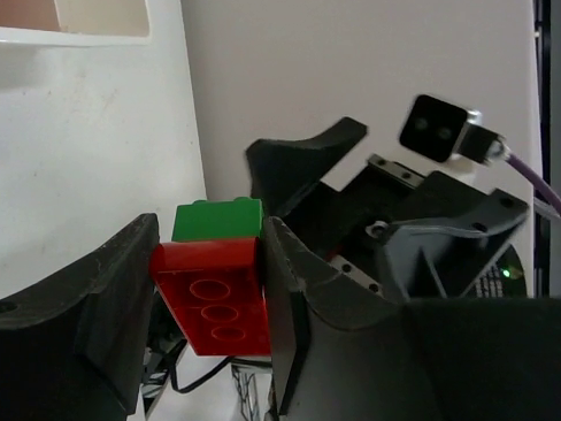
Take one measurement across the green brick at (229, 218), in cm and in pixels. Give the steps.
Real size ~ 2.9 cm
Edge pixels: (175, 222), (262, 217)
Size in pixels = sqrt((262 - 175)**2 + (222 - 217)**2) = 87 px
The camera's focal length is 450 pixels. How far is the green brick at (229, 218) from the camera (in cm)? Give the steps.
Depth = focal length * real size / size in pixels = 450 * 2.9 / 87 = 15.0 cm
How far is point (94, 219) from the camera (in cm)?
42.8
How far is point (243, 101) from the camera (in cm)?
79.2
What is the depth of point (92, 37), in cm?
26.6
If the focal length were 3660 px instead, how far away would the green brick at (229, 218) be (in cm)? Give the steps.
Depth = focal length * real size / size in pixels = 3660 * 2.9 / 87 = 122.0 cm
